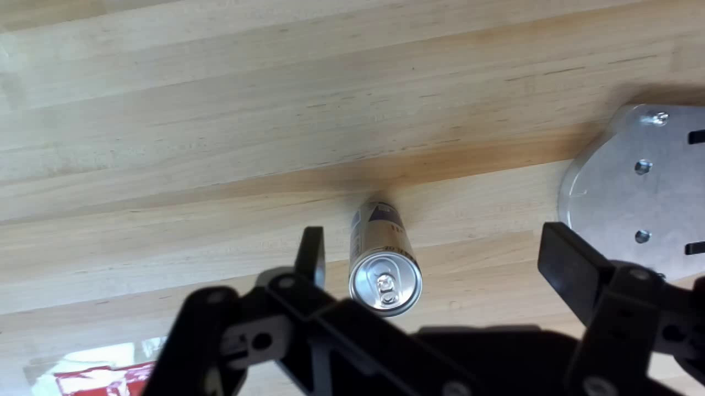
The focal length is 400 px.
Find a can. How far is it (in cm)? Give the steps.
Location: (385, 273)
Endpoints: (349, 257), (415, 260)
Size in pixels = √((415 - 349)² + (260 - 257)²) = 66 px
Physical size ≈ 4.8 cm
Depth = focal length · physical size / size in pixels = 400 · 4.8 / 66 = 29.1 cm
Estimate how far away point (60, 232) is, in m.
0.404
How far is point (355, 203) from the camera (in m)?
0.398
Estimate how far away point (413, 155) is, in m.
0.387
